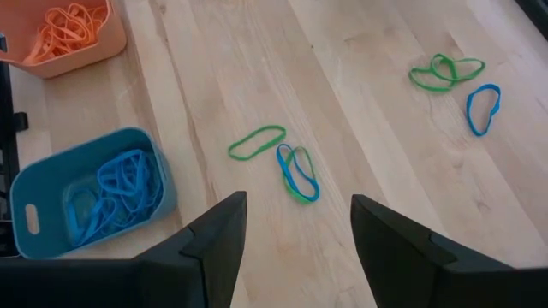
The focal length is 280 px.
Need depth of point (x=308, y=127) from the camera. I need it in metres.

Roughly 0.355 metres.

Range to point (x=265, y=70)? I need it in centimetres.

Roughly 38.0 centimetres.

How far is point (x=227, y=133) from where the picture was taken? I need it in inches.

Roughly 14.1 inches.

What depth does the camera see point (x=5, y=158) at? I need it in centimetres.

Roughly 36.0 centimetres.

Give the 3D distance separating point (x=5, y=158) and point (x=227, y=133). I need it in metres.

Roughly 0.294 metres.

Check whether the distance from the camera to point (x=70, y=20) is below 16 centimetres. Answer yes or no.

No.

